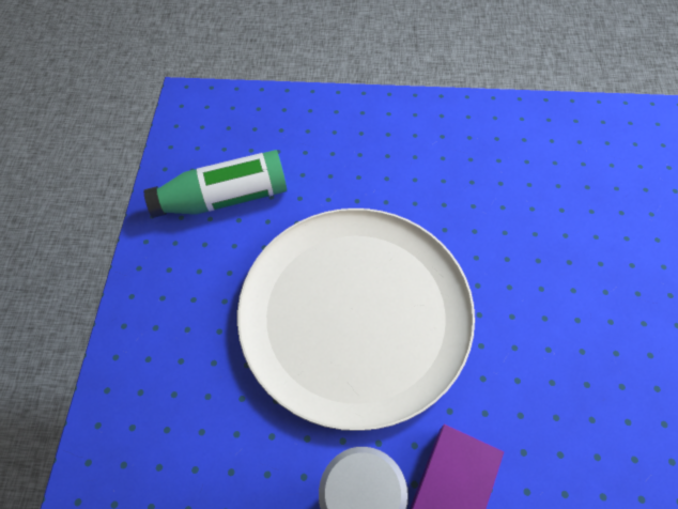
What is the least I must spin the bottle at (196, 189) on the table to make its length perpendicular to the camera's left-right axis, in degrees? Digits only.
76
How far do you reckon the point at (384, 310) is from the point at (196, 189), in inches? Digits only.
8.6
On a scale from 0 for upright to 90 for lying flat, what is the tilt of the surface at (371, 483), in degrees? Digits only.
90
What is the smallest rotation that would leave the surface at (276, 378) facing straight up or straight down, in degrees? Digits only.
22
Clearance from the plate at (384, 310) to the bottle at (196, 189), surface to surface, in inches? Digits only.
1.6
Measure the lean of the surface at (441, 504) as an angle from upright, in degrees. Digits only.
90
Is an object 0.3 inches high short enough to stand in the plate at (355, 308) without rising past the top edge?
yep
